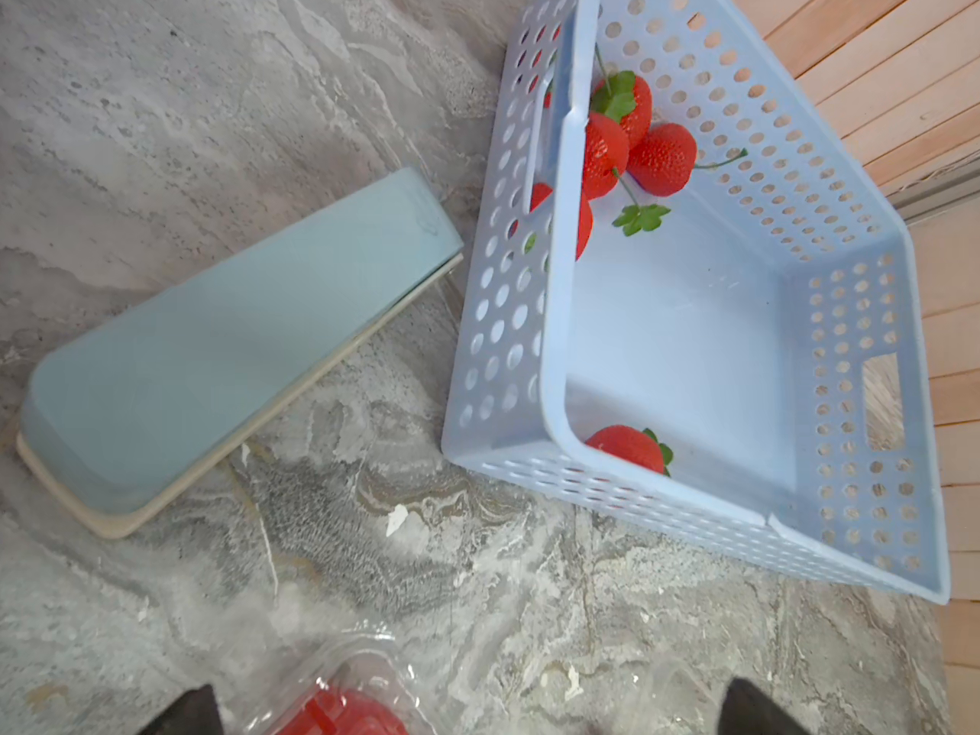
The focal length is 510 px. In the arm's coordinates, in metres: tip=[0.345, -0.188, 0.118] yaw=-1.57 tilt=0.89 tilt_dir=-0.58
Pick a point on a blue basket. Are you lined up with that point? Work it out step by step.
Blue basket: pixel (509, 263)
Where the gripper would land if lowered vertically: (299, 633)
Offset right in the image ≈ 0.061 m
Offset up in the image ≈ 0.131 m
Image right, in the arm's axes = (cos(yaw), sin(yaw)) = (cos(-1.57), sin(-1.57)) = (0.001, -1.000)
Image up, in the arm's axes = (-sin(yaw), cos(yaw)) = (1.000, 0.001)
Move = offset right × image right + offset up × image up = 0.061 × (0.001, -1.000) + 0.131 × (1.000, 0.001) = (0.131, -0.061) m
Target = tip + move = (0.345, -0.188) + (0.131, -0.061) = (0.476, -0.249) m
Length of the move = √(0.131² + (-0.061)²) = 0.145 m
Lined up (within 0.02 m)? 0.145 ≥ 0.02, so no
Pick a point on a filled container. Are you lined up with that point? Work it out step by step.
Filled container: pixel (366, 660)
Where the gripper would land if lowered vertically: (299, 633)
Offset right in the image ≈ 0.026 m
Offset up in the image ≈ -0.011 m
Image right, in the arm's axes = (cos(yaw), sin(yaw)) = (cos(-1.57), sin(-1.57)) = (0.001, -1.000)
Image up, in the arm's axes = (-sin(yaw), cos(yaw)) = (1.000, 0.001)
Move = offset right × image right + offset up × image up = 0.026 × (0.001, -1.000) + (-0.011) × (1.000, 0.001) = (-0.011, -0.026) m
Target = tip + move = (0.345, -0.188) + (-0.011, -0.026) = (0.334, -0.214) m
Length of the move = √((-0.011)² + (-0.026)²) = 0.028 m
Lined up (within 0.02 m)? 0.028 ≥ 0.02, so no
